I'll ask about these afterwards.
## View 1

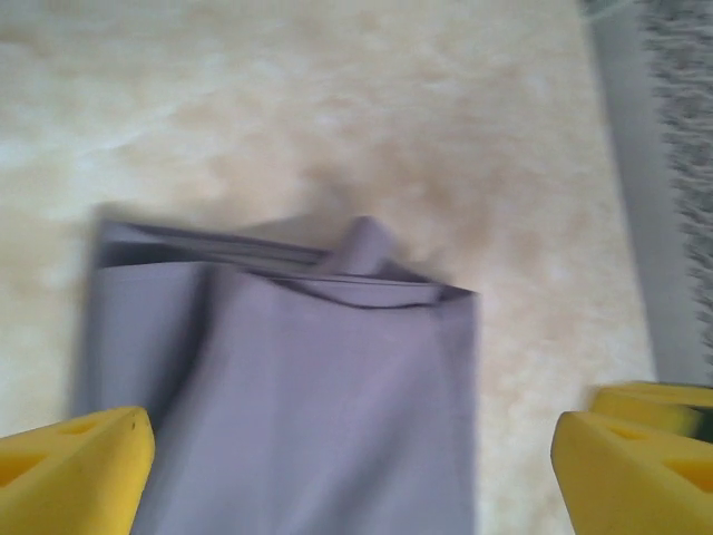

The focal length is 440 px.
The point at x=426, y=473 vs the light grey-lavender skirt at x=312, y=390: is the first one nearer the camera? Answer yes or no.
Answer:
No.
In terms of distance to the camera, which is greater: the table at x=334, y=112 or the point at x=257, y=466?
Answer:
table at x=334, y=112
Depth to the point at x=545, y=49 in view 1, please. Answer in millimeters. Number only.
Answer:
475
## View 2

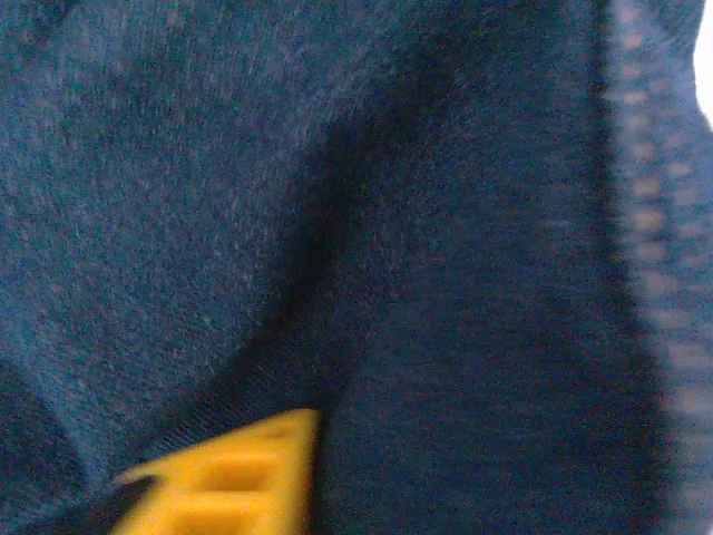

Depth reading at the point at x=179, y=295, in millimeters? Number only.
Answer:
116
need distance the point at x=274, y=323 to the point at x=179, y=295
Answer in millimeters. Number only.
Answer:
29
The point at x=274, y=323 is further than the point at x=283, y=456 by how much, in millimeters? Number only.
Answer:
39
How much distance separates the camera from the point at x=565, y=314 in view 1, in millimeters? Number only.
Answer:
454
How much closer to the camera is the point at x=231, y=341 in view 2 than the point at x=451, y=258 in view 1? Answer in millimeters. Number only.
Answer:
249
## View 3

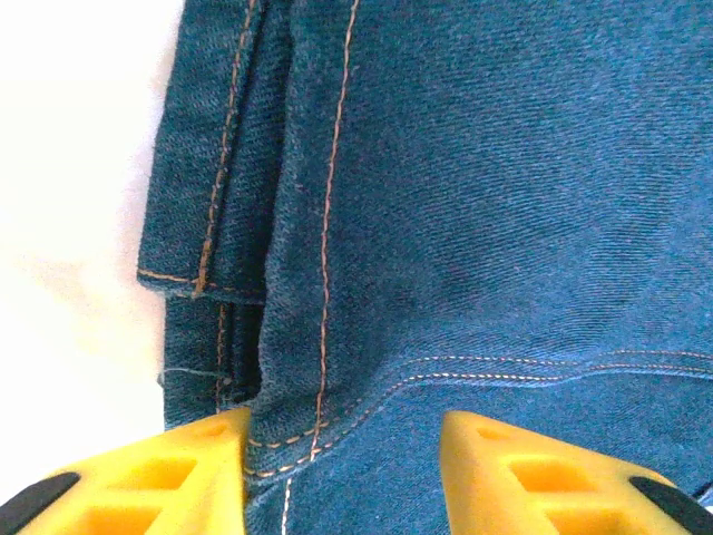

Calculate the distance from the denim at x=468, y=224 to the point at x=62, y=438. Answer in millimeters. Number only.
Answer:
102
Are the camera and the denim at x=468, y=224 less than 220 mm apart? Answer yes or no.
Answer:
Yes.
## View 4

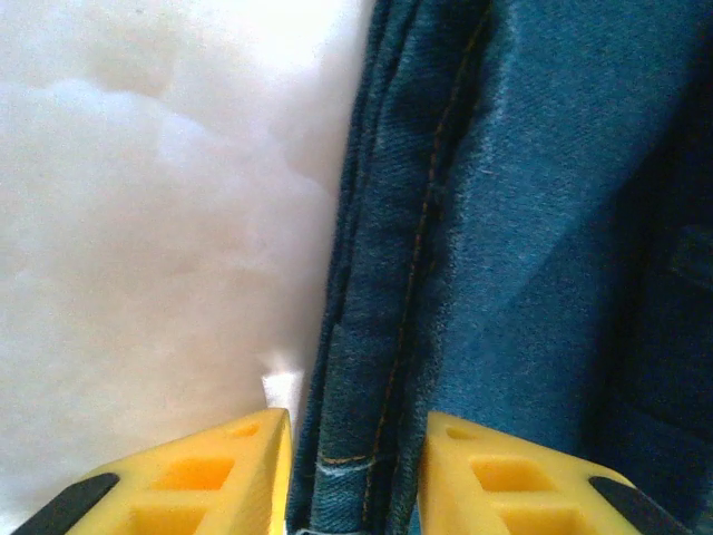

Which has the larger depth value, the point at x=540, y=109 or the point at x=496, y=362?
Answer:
point at x=496, y=362
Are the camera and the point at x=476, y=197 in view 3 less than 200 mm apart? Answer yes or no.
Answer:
Yes.
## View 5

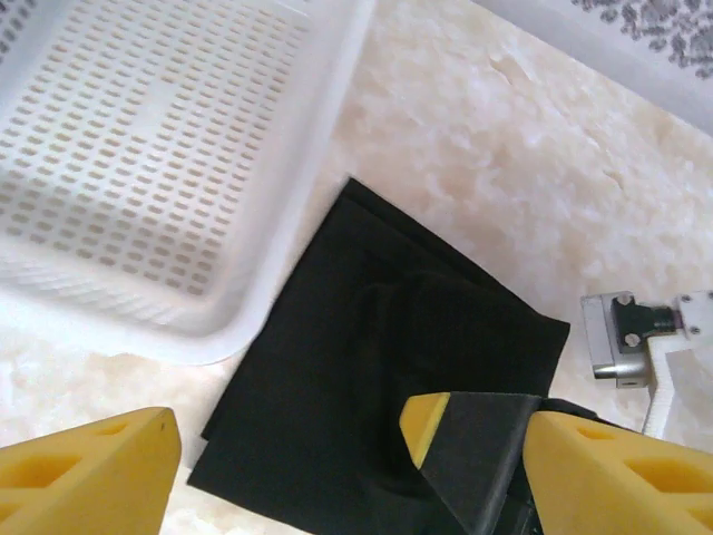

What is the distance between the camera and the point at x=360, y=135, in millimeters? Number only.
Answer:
384
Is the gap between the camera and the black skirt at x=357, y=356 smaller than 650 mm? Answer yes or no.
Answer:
Yes.
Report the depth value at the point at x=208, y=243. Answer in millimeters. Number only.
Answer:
330
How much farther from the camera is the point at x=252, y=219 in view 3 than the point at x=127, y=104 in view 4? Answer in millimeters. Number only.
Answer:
24
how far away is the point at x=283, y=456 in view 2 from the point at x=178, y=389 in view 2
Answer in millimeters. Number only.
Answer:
57
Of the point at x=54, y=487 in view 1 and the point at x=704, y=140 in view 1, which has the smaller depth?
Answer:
point at x=54, y=487 in view 1
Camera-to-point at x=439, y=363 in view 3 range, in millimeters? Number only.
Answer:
113
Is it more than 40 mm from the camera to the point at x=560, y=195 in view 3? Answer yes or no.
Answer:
Yes.
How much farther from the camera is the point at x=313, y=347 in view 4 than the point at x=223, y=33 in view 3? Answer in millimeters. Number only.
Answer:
24
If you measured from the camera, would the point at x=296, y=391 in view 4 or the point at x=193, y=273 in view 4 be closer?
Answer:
point at x=193, y=273 in view 4
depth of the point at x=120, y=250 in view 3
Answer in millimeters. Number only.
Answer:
85
